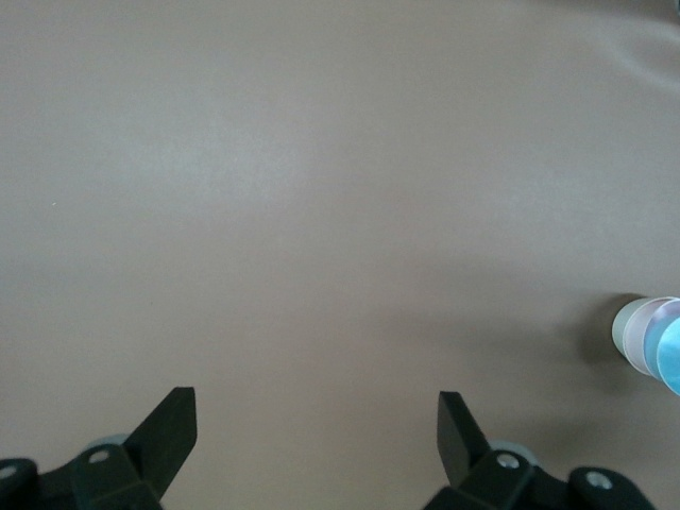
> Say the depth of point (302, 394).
64.6 cm
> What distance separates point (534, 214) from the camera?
61.3 cm
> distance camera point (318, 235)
61.8 cm
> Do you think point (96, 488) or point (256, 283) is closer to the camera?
Point (96, 488)
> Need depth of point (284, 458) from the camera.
65.7 cm
